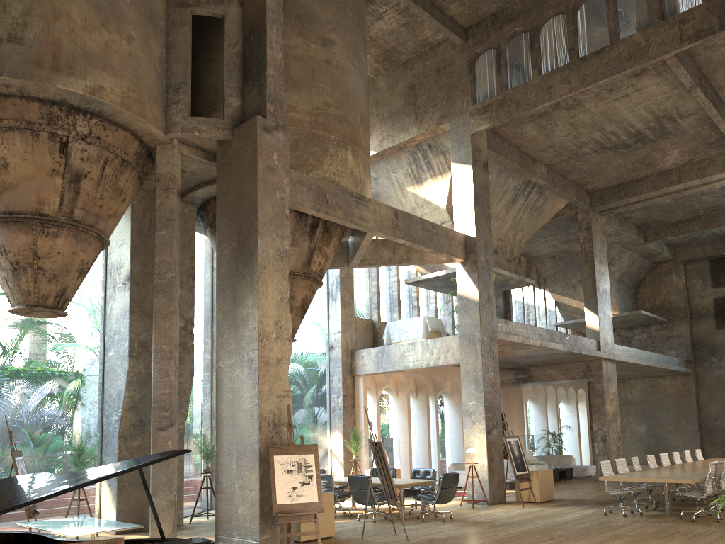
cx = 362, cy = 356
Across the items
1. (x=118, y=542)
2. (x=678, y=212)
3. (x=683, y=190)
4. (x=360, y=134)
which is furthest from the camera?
(x=678, y=212)

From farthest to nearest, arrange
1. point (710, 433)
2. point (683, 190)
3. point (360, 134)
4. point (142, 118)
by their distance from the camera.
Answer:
point (710, 433) → point (683, 190) → point (360, 134) → point (142, 118)

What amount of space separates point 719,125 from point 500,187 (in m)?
5.60

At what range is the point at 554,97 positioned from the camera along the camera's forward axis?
13.6 m

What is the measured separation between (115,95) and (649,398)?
25363 mm

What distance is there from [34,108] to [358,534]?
800cm

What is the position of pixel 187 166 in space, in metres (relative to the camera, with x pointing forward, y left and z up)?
(11.03, 3.11, 3.36)

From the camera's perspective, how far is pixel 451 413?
21304mm

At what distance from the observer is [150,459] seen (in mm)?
2307

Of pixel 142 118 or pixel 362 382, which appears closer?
pixel 142 118

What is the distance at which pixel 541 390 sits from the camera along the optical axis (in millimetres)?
25554

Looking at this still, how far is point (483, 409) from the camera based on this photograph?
1425cm

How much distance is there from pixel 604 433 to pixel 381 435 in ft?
141

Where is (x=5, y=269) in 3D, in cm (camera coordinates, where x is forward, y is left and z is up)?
(920, 528, 128)

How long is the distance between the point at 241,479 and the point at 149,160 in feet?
17.9

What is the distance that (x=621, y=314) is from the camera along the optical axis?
2534 centimetres

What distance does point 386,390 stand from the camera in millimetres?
57399

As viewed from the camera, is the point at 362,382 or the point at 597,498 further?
the point at 362,382

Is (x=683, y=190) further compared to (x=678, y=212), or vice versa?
(x=678, y=212)

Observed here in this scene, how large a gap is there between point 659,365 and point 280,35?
1910cm

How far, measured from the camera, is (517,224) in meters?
19.7

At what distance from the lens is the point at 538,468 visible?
4503 centimetres

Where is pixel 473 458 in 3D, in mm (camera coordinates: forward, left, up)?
(14335, -2553, -2360)
